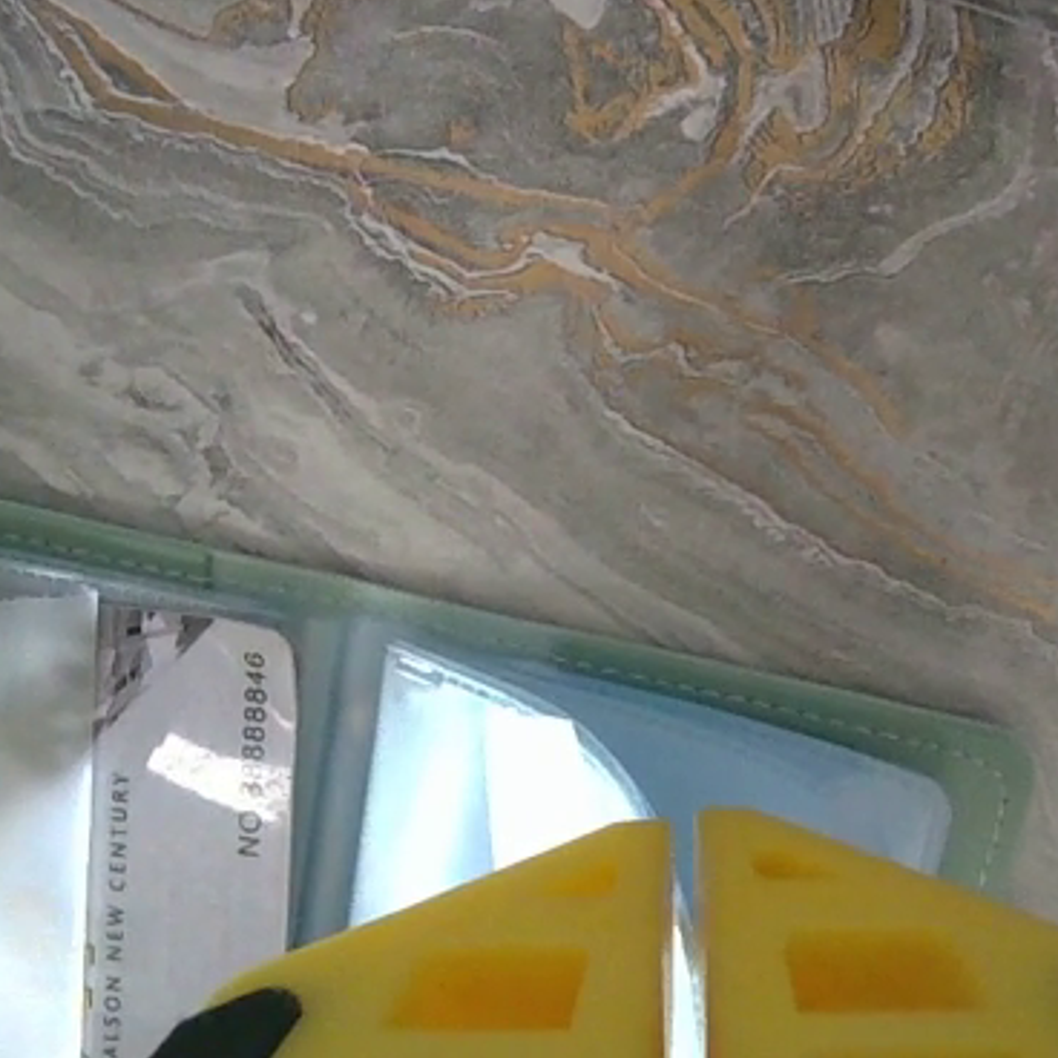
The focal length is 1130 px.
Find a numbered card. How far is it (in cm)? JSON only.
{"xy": [182, 817], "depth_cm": 13.2}
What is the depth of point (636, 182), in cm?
13.1
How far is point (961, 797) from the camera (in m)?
0.136
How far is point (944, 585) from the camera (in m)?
0.134
